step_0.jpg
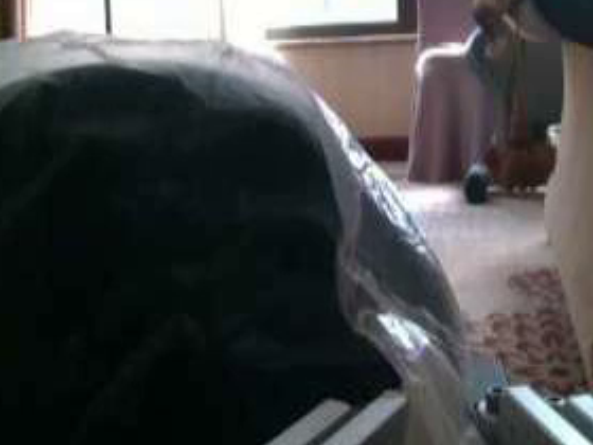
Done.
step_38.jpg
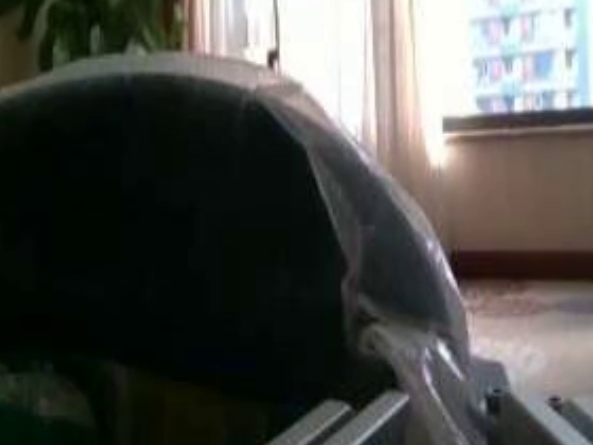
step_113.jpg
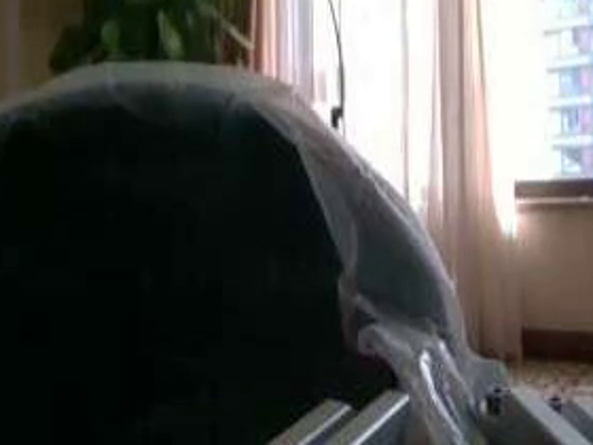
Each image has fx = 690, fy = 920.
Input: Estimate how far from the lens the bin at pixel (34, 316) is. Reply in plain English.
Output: Depth: 23.4 cm.
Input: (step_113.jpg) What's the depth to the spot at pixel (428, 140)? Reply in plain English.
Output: It's about 279.3 cm away.
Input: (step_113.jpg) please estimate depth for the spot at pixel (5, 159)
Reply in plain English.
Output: 23.6 cm from the camera.
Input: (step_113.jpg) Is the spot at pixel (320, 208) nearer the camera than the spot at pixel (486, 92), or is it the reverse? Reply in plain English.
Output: It's the spot at pixel (320, 208).
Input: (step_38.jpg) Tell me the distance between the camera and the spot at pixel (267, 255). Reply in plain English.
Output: That's 23.2 cm.
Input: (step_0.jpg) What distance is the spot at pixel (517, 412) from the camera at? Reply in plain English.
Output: I'd say 16.8 cm.
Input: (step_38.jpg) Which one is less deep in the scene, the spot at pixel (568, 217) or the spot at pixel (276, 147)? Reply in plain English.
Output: Looks like the spot at pixel (276, 147).
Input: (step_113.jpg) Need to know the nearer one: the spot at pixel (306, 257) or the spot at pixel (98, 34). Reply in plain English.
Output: It's the spot at pixel (306, 257).
